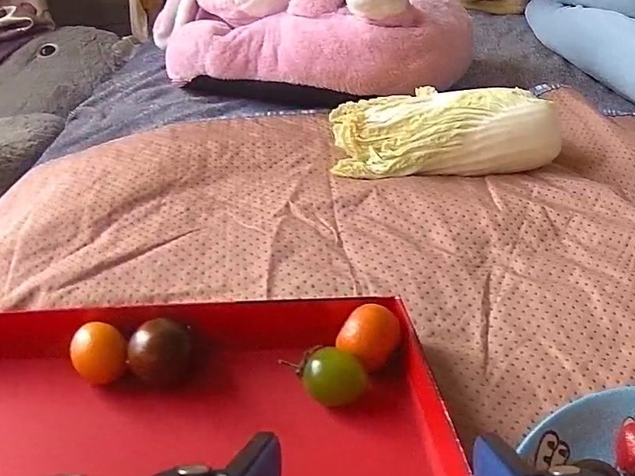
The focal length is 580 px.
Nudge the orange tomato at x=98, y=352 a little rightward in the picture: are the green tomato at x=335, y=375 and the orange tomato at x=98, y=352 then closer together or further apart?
Closer together.

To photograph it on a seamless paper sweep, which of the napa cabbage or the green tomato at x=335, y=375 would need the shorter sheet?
The green tomato.

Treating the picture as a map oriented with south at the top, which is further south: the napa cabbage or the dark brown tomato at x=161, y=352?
The napa cabbage.

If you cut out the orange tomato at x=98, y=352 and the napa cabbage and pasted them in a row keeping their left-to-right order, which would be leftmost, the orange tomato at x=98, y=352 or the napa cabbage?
The orange tomato.

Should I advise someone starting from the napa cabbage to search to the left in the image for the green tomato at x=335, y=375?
Yes.

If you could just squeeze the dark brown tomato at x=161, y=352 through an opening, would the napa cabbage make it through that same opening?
No.

